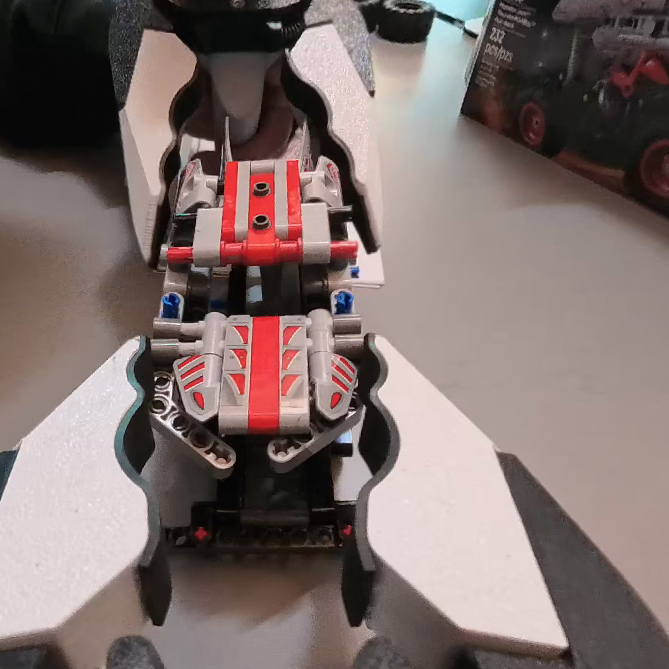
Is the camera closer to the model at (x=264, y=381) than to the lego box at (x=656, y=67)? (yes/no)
Yes.

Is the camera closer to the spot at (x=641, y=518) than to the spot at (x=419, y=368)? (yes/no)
Yes.

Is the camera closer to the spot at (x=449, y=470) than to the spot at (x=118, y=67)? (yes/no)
Yes.

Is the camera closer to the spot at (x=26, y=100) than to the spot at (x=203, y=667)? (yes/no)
No.

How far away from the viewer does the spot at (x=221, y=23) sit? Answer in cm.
21.8 centimetres.

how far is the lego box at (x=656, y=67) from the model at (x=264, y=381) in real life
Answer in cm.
33.3 centimetres.

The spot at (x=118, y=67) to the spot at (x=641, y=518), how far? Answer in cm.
27.3 centimetres.

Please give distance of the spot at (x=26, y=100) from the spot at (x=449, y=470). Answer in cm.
37.3 centimetres.

